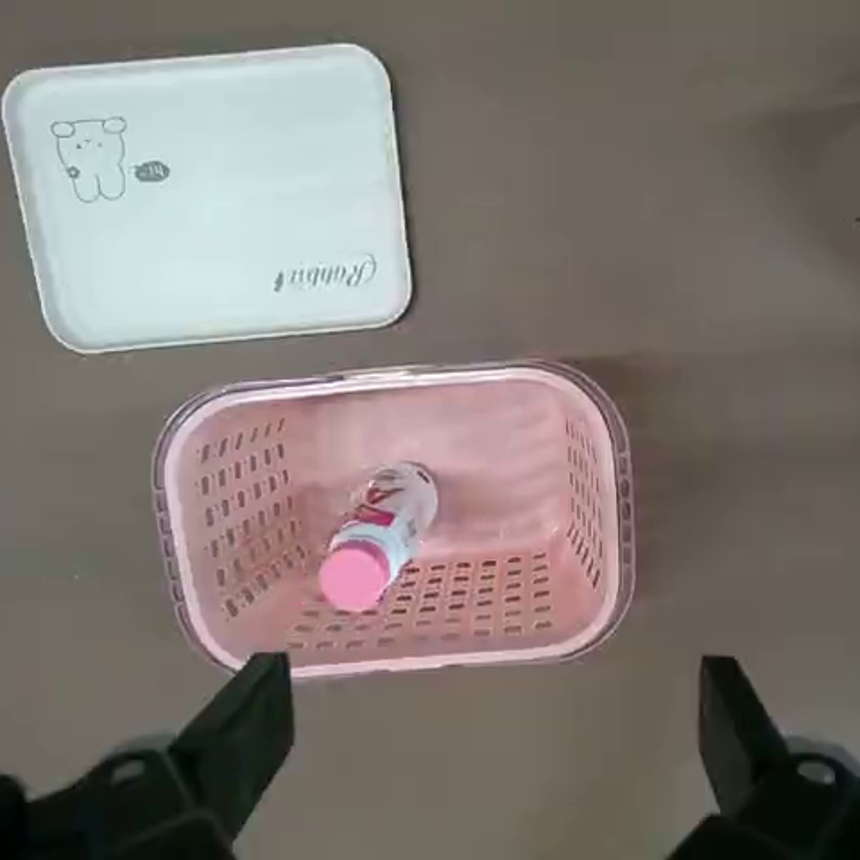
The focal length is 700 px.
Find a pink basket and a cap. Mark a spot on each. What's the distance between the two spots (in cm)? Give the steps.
Pink basket: at (520, 577), depth ~ 56.3 cm
Cap: at (357, 568), depth ~ 41.2 cm
Gap in the image plane ~ 10.0 cm
Depth gap = 56.3 - 41.2 = 15.1 cm
Straight-line distance = sqrt(gap in the image plane**2 + depth gap**2) = sqrt(10.0**2 + 15.1**2) = 18.1 cm
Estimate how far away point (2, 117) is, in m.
0.552
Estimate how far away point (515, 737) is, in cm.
65.3
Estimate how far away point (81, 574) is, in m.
0.619
